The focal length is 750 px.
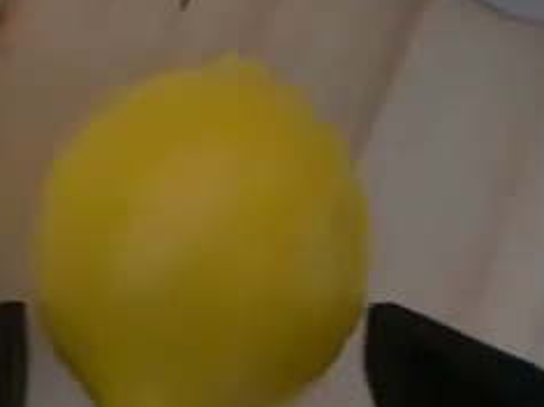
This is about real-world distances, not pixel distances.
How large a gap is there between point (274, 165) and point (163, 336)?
26 millimetres

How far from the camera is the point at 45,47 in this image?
109 mm

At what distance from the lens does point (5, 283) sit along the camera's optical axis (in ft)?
0.356

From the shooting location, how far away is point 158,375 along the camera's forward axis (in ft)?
0.303

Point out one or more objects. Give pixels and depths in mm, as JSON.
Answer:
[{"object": "lemon", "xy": [202, 253], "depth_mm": 94}]

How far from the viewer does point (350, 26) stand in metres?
0.134

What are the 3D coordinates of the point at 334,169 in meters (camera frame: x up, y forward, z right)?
(0.005, 0.108, 0.008)

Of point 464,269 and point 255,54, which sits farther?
point 464,269

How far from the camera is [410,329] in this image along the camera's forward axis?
9.9 cm

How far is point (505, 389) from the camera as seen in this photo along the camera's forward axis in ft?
0.266

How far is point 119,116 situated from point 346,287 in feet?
0.129

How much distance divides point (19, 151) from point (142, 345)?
0.037 metres

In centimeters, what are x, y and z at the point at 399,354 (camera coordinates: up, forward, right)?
(-1.9, 10.0, 1.6)

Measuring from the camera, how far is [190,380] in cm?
9.3

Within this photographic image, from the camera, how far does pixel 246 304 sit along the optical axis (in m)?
0.096

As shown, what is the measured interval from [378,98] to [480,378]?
0.066 metres

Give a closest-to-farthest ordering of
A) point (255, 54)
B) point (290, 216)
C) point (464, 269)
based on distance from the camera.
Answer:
point (290, 216) → point (255, 54) → point (464, 269)

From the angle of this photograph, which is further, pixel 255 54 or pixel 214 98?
pixel 255 54
